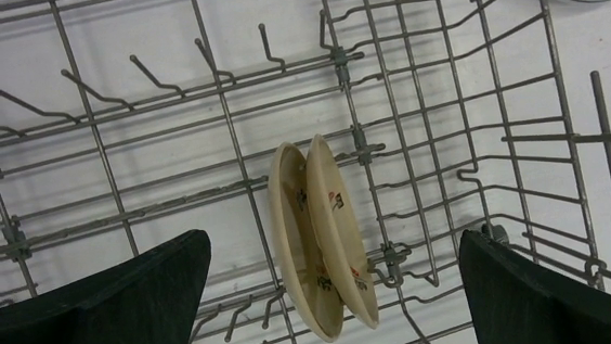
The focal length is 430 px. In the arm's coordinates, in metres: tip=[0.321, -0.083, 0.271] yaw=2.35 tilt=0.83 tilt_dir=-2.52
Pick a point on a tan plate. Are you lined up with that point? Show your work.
Tan plate: at (314, 294)
Spot straight below the gripper: (309, 203)
Error right in the picture ≈ 0.002 m
Error up in the picture ≈ -0.056 m
Picture right, in the arm's axes = (cos(yaw), sin(yaw)) = (cos(2.35), sin(2.35)) = (-0.703, 0.711)
Picture up, in the arm's axes = (-sin(yaw), cos(yaw)) = (-0.711, -0.703)
Move = error right × picture right + error up × picture up = 0.002 × (-0.703, 0.711) + (-0.056) × (-0.711, -0.703) = (0.038, 0.041) m
Target = tip + move = (0.321, -0.083) + (0.038, 0.041) = (0.359, -0.042) m
Distance to move = √(0.038² + 0.041²) = 0.056 m
Lined up (within 0.02 m)? 0.056 ≥ 0.02, so no
